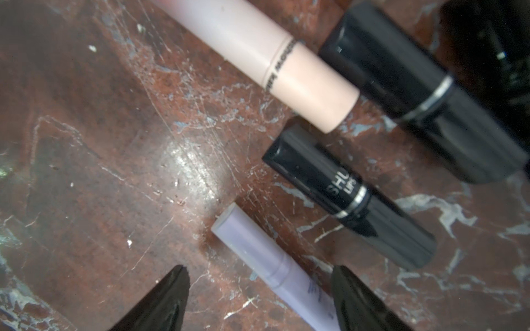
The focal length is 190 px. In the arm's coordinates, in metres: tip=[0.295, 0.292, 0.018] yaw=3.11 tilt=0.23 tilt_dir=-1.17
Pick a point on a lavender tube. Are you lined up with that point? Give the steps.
Lavender tube: at (249, 243)
Spot straight below the gripper: (260, 273)
Error right in the image ~ -0.006 m
Error up in the image ~ 0.016 m
Image right, in the arm's axes = (cos(yaw), sin(yaw)) = (cos(3.11), sin(3.11)) = (-1.000, 0.032)
Image up, in the arm's axes = (-sin(yaw), cos(yaw)) = (-0.032, -1.000)
Move = error right * image right + error up * image up = -0.006 * (-1.000, 0.032) + 0.016 * (-0.032, -1.000) = (0.005, -0.016) m
Goal = tip + move = (0.295, 0.292) + (0.005, -0.016) = (0.300, 0.276) m
Distance to move = sqrt(0.005**2 + (-0.016)**2) = 0.017 m
Lined up (within 0.02 m)? 0.017 < 0.02, so yes
